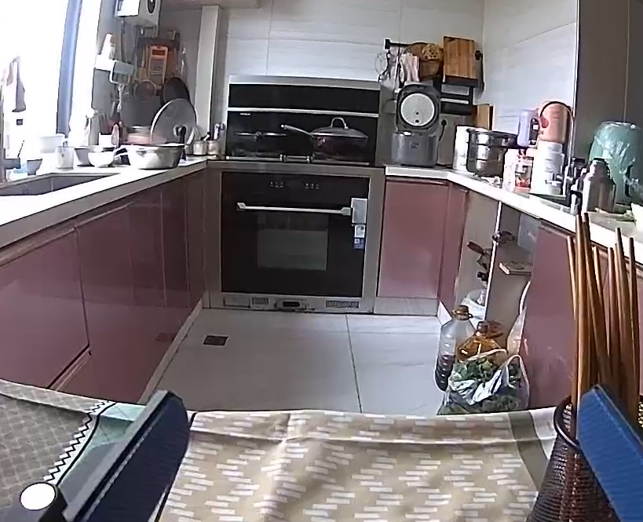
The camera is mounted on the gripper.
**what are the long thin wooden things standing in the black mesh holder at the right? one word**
chopsticks

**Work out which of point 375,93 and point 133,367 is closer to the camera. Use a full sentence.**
Checking point 375,93 against point 133,367, the one with less depth is point 133,367.

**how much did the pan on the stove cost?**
can't tell from the photo

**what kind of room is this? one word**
kitchen

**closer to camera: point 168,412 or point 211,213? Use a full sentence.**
Between point 168,412 and point 211,213, the one more in the foreground is point 168,412.

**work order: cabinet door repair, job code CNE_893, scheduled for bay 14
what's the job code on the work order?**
CNE_893

